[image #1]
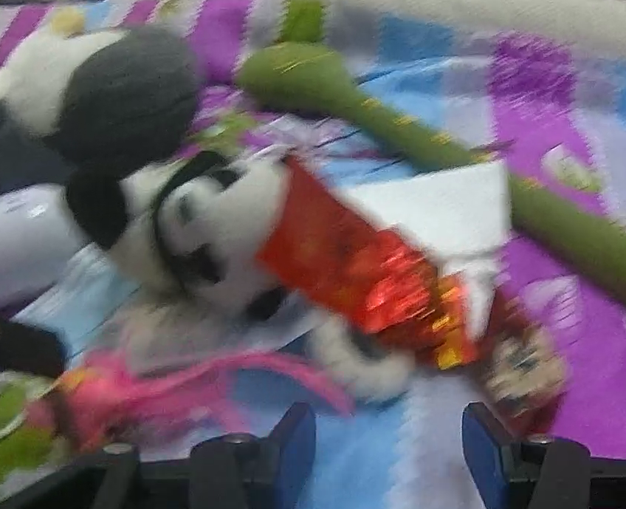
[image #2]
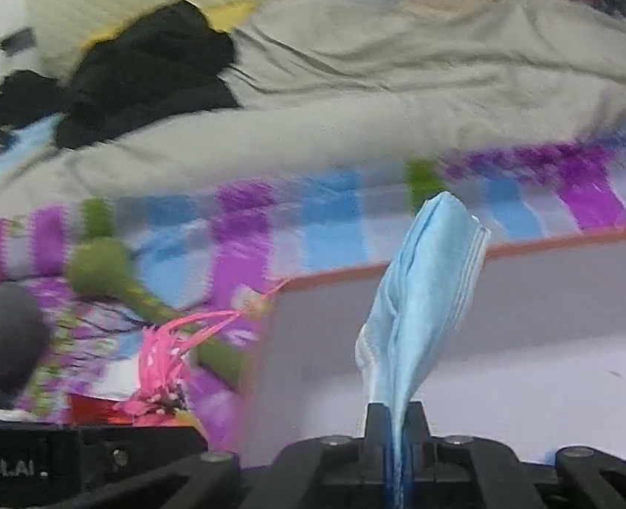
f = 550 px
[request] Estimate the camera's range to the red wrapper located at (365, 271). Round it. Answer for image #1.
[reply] Maybe 21 centimetres.
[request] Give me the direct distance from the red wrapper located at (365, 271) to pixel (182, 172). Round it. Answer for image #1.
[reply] Approximately 8 centimetres.
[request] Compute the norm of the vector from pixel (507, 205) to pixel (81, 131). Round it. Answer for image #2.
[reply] Close to 86 centimetres.
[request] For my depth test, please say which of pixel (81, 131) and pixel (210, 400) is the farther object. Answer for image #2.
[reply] Pixel (81, 131) is the farther one.
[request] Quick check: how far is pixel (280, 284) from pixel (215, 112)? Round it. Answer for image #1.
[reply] They're about 29 centimetres apart.
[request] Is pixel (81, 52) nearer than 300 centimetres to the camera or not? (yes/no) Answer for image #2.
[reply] yes
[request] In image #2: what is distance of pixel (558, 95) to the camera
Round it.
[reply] The camera is 77 centimetres from pixel (558, 95).
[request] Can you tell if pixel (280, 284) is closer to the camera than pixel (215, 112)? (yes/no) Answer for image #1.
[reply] yes
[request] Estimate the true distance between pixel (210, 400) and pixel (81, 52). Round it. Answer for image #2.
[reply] Best guess: 178 centimetres.
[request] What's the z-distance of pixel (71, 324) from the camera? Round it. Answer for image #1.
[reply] It's about 25 centimetres away.
